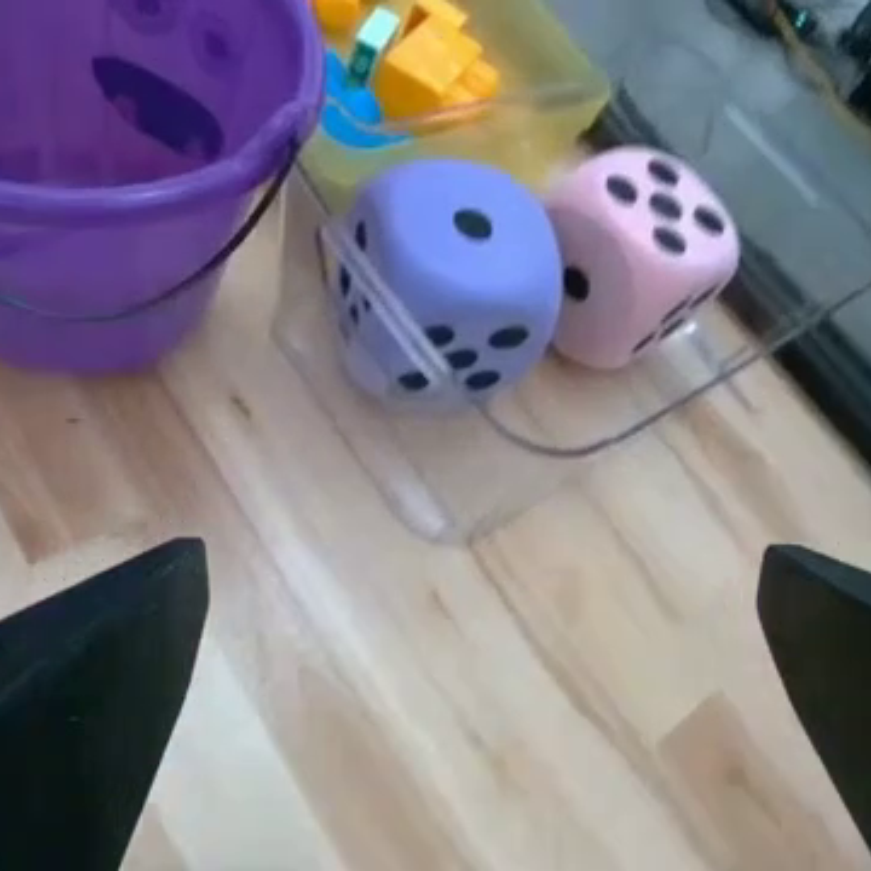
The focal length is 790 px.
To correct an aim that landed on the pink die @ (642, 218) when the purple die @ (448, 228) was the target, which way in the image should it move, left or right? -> left
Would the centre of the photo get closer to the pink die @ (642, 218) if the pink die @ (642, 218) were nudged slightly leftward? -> yes
